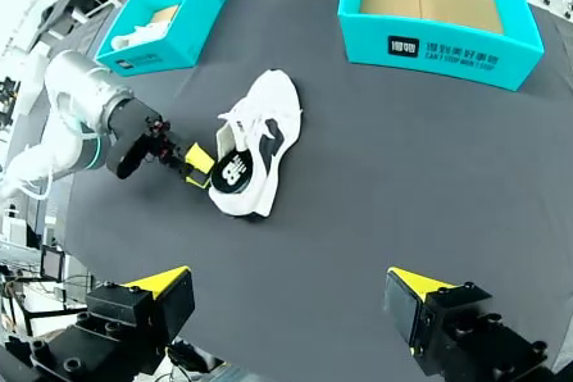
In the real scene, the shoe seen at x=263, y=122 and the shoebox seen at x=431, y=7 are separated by 47.8 cm, point to point.
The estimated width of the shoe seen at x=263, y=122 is 13.0 cm.
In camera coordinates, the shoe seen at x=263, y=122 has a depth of 44.6 cm.
